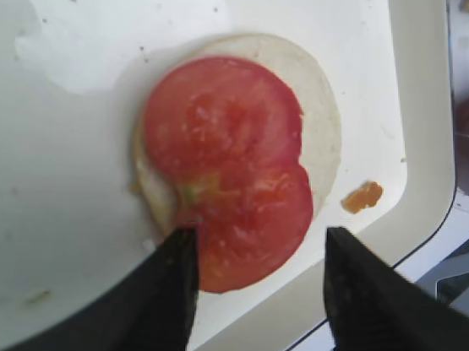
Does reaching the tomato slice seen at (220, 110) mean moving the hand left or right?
Left.
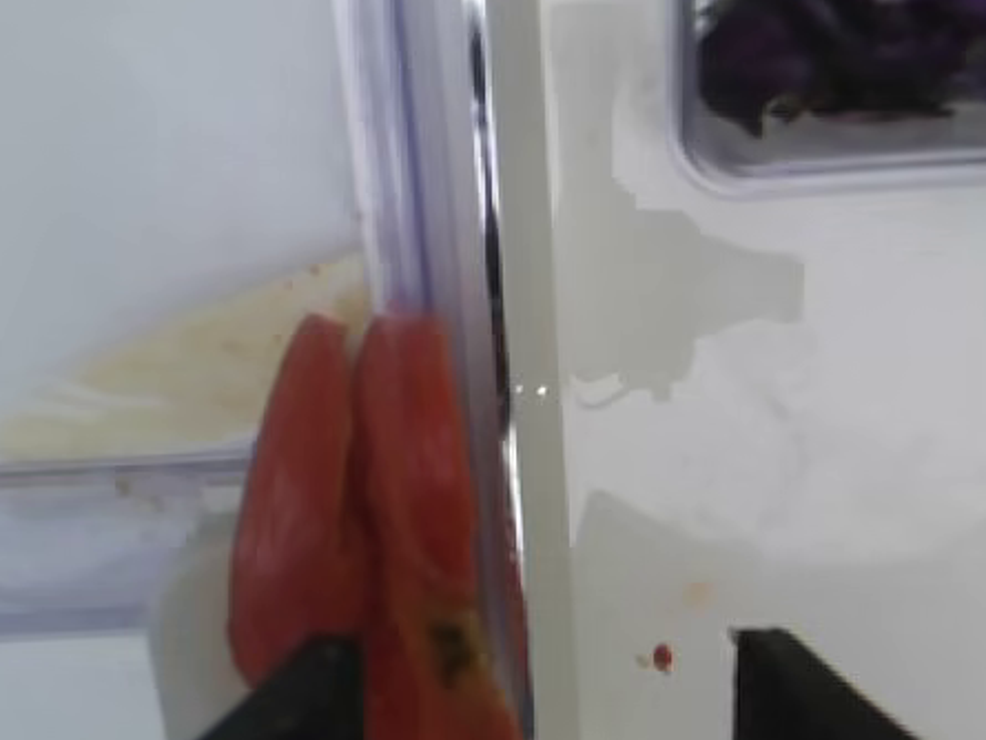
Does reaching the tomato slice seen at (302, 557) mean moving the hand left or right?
Left.
